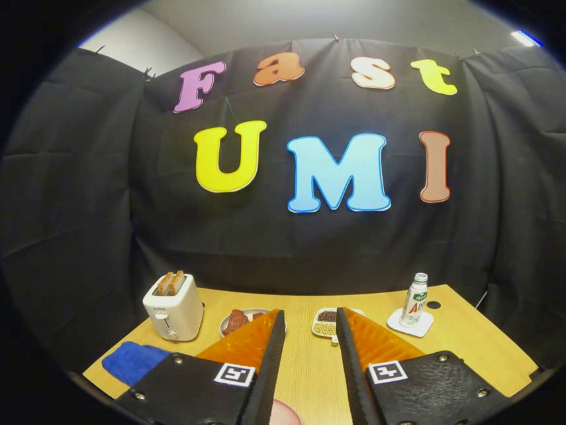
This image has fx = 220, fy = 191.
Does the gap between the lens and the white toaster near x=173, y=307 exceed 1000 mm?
no
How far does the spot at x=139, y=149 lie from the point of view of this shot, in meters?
It's roughly 0.873 m from the lens.
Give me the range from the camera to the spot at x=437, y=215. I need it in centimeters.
I'd say 67.2 cm.
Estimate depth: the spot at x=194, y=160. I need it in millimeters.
The spot at x=194, y=160 sits about 811 mm away.
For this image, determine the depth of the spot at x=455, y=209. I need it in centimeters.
The spot at x=455, y=209 sits about 65.6 cm away.
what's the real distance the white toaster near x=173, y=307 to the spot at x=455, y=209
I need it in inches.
Just about 40.0 in.
